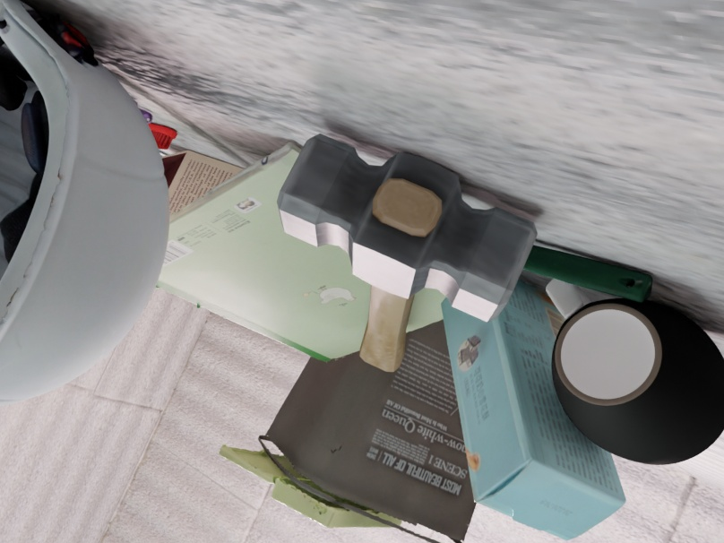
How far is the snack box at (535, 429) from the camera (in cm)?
52.4
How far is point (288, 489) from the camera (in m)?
0.799
